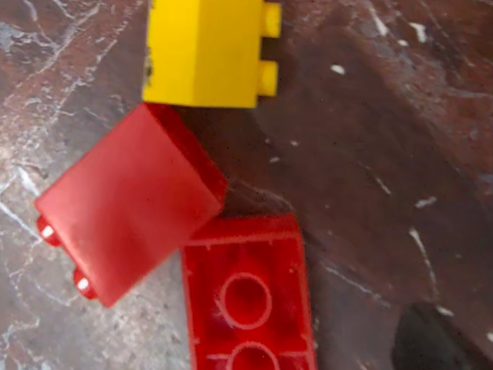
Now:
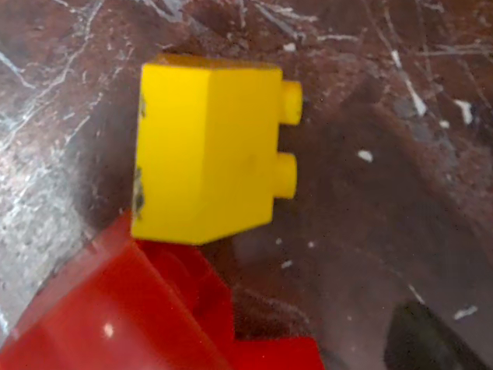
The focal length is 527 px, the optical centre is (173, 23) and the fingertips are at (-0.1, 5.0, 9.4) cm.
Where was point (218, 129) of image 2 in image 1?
[209, 20]
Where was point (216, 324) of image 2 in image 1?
[210, 174]
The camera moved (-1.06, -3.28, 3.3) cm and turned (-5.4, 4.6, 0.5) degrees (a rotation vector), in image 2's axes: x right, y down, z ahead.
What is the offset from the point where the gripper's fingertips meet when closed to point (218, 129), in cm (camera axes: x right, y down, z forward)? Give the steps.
Same point in image 1: (209, 20)
Lens distortion: small
Without the rotation = (209, 20) rotated by (5.4, -4.6, -0.5) degrees = (166, -30)
Disparity in y = -30 - 129 = -159 px
Pixels from centre = -30 - 23 = -53 px
Depth = (focal length × move down - pixels from centre × move ahead) / disparity = (527 × (-3.28) - (-53) × 3.3) / (-159) = (-1728.56 - (-174.9)) / (-159) = -1553.66 / (-159) = 9.8 cm
Right of the camera ≈ 0.8 cm
Down from the camera ≈ 1.8 cm
Offset = (right, down, depth) - fingertips = (0.8, 1.8, 9.8) - (-0.1, 5.0, 9.4) = (0.9, -3.2, 0.4) cm
Between the fingers? no
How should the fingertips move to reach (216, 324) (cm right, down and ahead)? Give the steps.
Same point in image 1: (210, 174)
Lens distortion: small
Without the rotation = (210, 174) rotated by (5.4, -4.6, -0.5) degrees = (168, 121)
Disparity in y = 121 - 324 = -203 px
Pixels from centre = 121 - 23 = 98 px
Depth = (focal length × move down - pixels from centre × move ahead) / disparity = (527 × (-3.28) - 98 × 3.3) / (-203) = (-1728.56 - 323.4) / (-203) = -2051.96 / (-203) = 10.1 cm
Right of the camera ≈ 0.8 cm
Down from the camera ≈ 5.4 cm
Offset = (right, down, depth) - fingertips = (0.8, 5.4, 10.1) - (-0.1, 5.0, 9.4) = (0.9, 0.4, 0.7) cm
Between the fingers? yes
